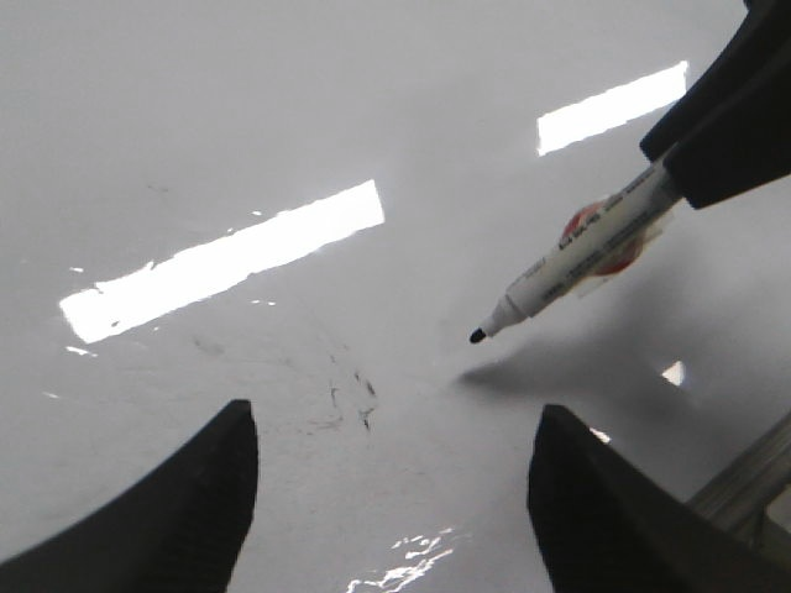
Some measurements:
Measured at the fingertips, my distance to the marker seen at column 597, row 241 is 13 centimeters.
